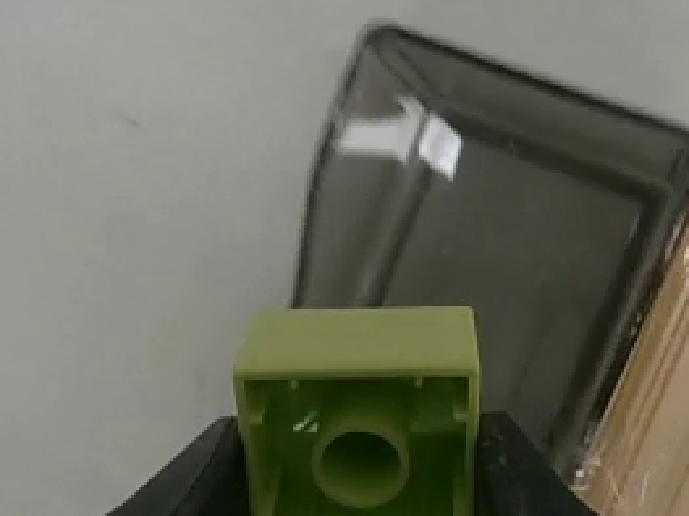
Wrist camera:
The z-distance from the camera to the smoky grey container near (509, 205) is 280 mm.
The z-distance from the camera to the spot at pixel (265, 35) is 303 mm.
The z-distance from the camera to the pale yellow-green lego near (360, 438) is 142 mm.
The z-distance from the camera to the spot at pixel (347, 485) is 137 mm.
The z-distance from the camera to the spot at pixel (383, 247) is 289 mm.
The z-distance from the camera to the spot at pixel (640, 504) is 266 mm.
